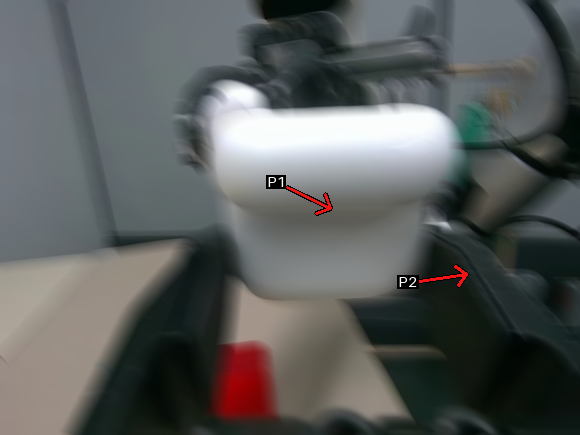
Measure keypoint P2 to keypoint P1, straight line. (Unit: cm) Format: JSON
{"answer_cm": 3.0}

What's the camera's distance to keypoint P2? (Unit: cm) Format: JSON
{"answer_cm": 7.0}

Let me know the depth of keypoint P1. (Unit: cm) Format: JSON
{"answer_cm": 7.2}

